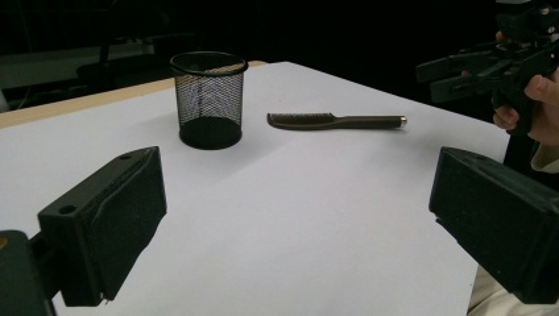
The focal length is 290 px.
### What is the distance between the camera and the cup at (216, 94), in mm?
around 321mm

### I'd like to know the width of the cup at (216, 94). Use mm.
around 75mm

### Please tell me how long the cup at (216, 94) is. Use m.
around 0.127m

